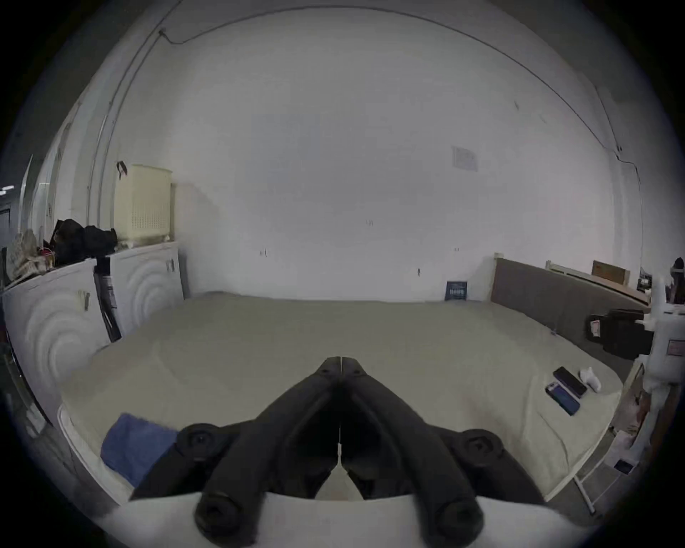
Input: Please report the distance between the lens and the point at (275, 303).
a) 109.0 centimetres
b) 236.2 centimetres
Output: a)
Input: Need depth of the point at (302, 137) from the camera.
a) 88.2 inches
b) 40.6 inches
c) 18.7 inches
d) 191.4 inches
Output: b)
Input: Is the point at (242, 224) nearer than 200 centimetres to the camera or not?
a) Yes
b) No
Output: a)
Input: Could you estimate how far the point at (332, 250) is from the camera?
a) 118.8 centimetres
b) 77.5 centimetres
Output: a)
